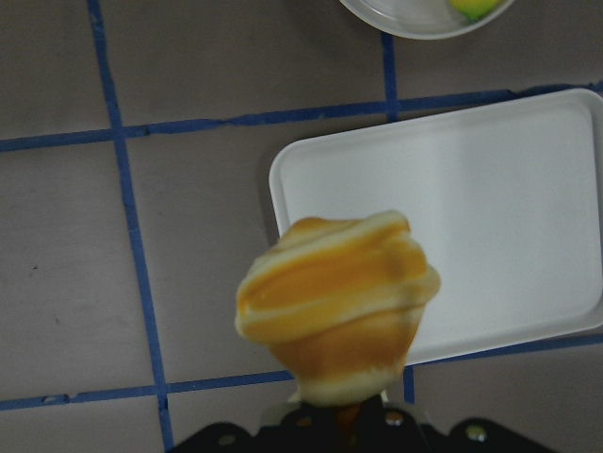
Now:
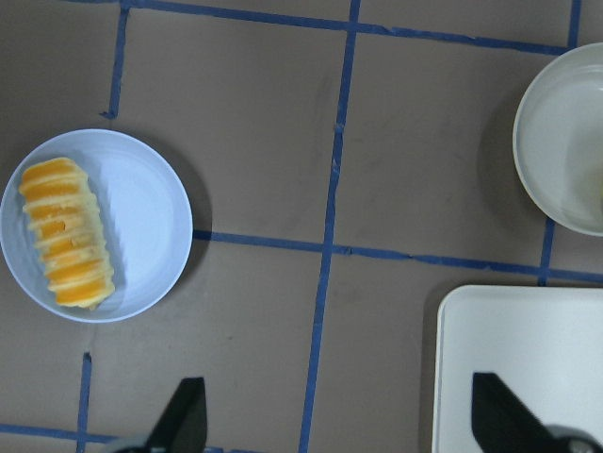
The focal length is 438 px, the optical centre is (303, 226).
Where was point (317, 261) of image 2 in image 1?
[110, 153]
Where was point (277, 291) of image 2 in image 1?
[72, 199]
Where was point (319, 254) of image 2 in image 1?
[111, 143]
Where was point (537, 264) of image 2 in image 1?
[382, 98]
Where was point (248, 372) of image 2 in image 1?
[67, 302]
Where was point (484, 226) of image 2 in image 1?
[306, 62]
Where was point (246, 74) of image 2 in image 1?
out of view
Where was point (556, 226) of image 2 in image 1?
[394, 42]
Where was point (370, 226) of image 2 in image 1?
[164, 94]
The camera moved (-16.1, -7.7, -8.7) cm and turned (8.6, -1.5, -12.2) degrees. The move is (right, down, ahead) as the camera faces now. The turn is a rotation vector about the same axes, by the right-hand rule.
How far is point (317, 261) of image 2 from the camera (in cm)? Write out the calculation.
Match in image 1: (110, 153)
Lens distortion: small
Corrected for the turn = (110, 153) rotated by (-8.6, 1.5, 12.2) degrees = (139, 183)
Disparity in x = 139 - 317 = -178 px
Pixels from centre = 139 - 303 = -164 px
Depth = (focal length · move right - pixels from centre · move ahead) / disparity = (438 · (-16.1) - (-164) · (-8.7)) / (-178) = (-7051.8 - 1426.8) / (-178) = -8478.6 / (-178) = 47.6 cm
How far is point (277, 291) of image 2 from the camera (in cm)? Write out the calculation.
Match in image 1: (72, 199)
Lens distortion: small
Corrected for the turn = (72, 199) rotated by (-8.6, 1.5, 12.2) degrees = (92, 218)
Disparity in x = 92 - 277 = -185 px
Pixels from centre = 92 - 303 = -211 px
Depth = (focal length · move right - pixels from centre · move ahead) / disparity = (438 · (-16.1) - (-211) · (-8.7)) / (-185) = (-7051.8 - 1835.7) / (-185) = -8887.5 / (-185) = 48.0 cm
